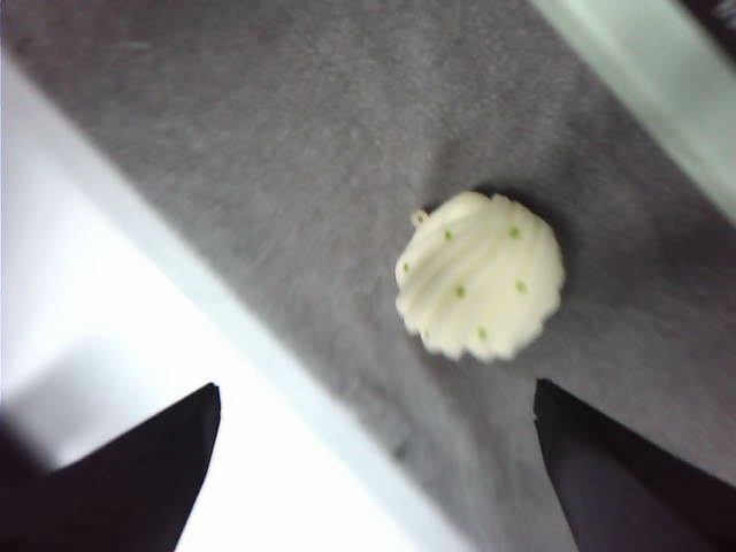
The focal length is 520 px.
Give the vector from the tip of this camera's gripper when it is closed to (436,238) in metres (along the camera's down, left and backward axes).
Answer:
(-0.042, -0.019, -0.051)

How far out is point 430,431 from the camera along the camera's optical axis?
0.697ft

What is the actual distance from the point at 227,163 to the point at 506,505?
178mm

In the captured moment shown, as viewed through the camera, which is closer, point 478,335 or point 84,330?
point 478,335

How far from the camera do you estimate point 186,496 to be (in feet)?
0.34

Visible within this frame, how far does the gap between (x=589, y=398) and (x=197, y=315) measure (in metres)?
0.16

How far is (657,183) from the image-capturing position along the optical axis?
0.18m

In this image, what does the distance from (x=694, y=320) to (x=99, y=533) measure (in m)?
0.19

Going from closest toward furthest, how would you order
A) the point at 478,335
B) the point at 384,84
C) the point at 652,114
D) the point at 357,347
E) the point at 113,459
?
the point at 113,459 → the point at 652,114 → the point at 478,335 → the point at 384,84 → the point at 357,347

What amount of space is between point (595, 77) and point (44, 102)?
0.704 ft

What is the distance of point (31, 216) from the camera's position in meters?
0.23

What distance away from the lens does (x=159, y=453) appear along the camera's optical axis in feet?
0.31

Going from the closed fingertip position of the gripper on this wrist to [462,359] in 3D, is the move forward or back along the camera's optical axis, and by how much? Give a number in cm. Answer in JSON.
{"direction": "forward", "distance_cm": 8.1}

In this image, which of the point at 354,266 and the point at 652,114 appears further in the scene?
the point at 354,266

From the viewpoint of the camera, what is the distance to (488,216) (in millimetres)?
172

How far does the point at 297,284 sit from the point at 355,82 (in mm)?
81

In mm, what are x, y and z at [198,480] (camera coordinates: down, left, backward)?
(43, 38, -110)

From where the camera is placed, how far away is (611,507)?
0.09 meters

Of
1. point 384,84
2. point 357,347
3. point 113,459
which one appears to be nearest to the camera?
point 113,459

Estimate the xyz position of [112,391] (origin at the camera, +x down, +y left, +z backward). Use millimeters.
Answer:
(53, 119, -235)

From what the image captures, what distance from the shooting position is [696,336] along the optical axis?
0.19 meters

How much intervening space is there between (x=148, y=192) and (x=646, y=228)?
19.2 cm

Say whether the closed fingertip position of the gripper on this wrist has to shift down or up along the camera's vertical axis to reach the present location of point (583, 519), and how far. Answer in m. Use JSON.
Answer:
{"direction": "down", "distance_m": 0.017}

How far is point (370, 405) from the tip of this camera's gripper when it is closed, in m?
0.10

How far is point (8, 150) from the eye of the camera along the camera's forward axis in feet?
0.73

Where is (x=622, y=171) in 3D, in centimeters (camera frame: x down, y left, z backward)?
(-3.6, -8.5, -18.1)

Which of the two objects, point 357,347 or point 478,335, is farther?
point 357,347
